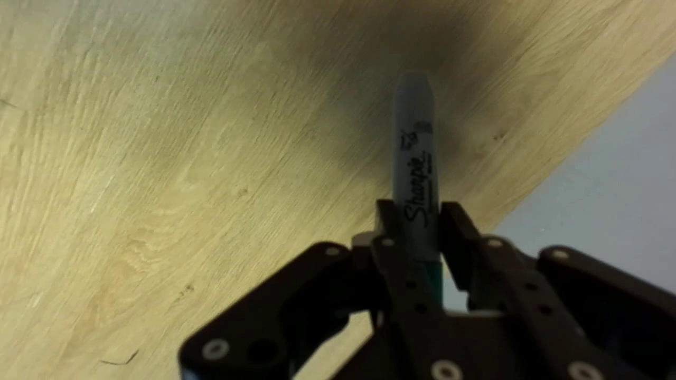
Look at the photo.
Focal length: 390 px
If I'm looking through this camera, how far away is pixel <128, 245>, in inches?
Its depth is about 13.7 inches.
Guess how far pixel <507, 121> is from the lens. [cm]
37.5 centimeters, roughly.
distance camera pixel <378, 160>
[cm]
Somewhere near 36.5 centimeters.
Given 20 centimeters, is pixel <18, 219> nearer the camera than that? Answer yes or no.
No.
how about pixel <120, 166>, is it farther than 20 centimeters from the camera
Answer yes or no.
Yes.
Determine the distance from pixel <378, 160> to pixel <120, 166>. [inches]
Roughly 8.6 inches in a straight line.
